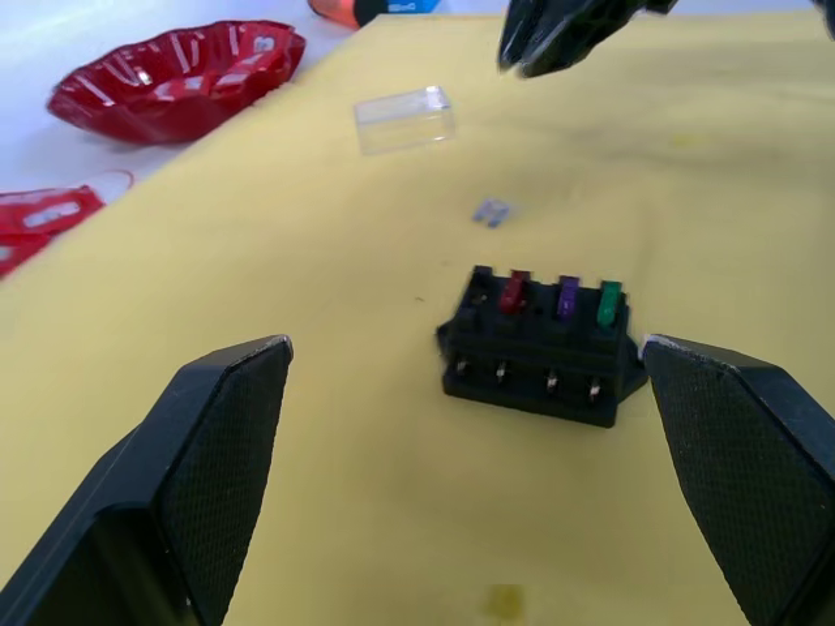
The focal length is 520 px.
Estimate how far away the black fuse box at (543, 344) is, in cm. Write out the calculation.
True span ≈ 4.8 cm
Opposite edges: (530, 411), (556, 283)
Span in the image = √((556 − 530)² + (411 − 283)²) = 131 px
Distance from the camera = focal length × true span / span in the image = 520 × 4.8 / 131 = 19.1 cm
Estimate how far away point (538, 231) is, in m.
0.264
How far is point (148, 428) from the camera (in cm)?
6.4
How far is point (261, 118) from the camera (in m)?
0.435
